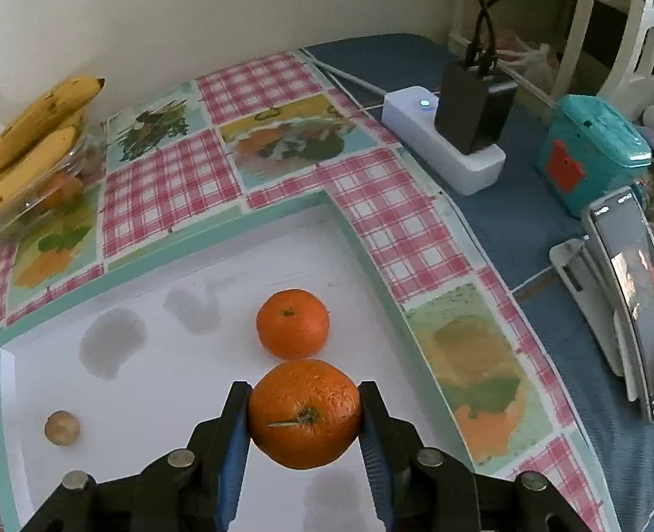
- shallower of the surface at 599,374 and the surface at 467,155: the surface at 599,374
- farther from camera (the surface at 454,166 vs the surface at 349,319): the surface at 454,166
- camera depth of the surface at 405,261: 234 mm
- viewer distance to the surface at 24,295: 229 mm
- the surface at 567,422 distance from viewpoint: 171 mm
